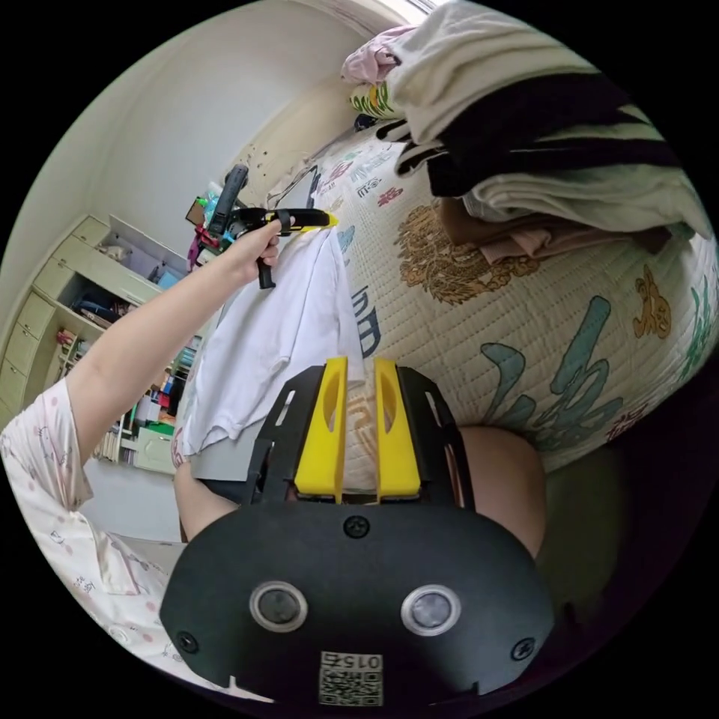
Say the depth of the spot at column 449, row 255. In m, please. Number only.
0.199
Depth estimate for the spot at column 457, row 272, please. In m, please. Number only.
0.187
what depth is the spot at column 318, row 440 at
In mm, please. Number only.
74
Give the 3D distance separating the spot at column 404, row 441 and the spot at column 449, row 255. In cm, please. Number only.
21.2
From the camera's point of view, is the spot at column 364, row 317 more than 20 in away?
No.
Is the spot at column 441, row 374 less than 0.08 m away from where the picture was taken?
No.
